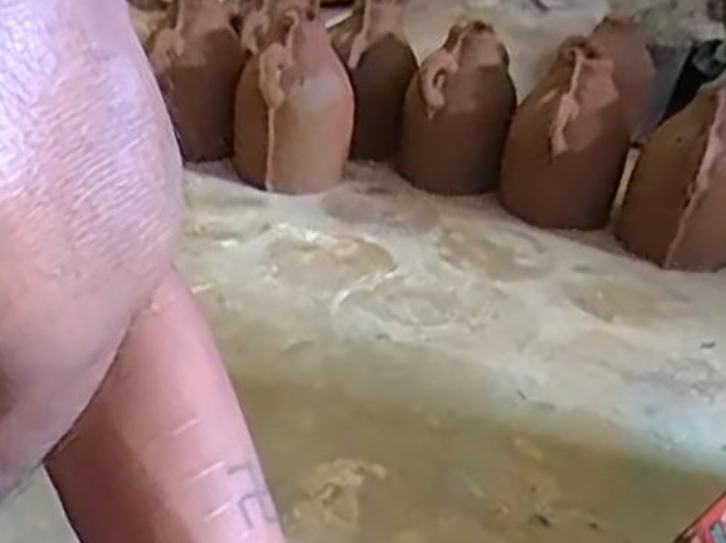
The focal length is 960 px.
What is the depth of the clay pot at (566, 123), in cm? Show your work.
Edge pixels: (608, 19), (541, 227)
Actual size ~ 27.0 cm
Apparent size = sqrt((608 - 541)**2 + (227 - 19)**2) = 219 px
Distance from the camera = focal length * actual size / apparent size = 960 * 27.0 / 219 = 118.4 cm
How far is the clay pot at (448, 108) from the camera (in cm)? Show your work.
Edge pixels: (480, 20), (436, 193)
Actual size ~ 23.1 cm
Apparent size = sqrt((480 - 436)**2 + (193 - 20)**2) = 179 px
Distance from the camera = focal length * actual size / apparent size = 960 * 23.1 / 179 = 123.9 cm
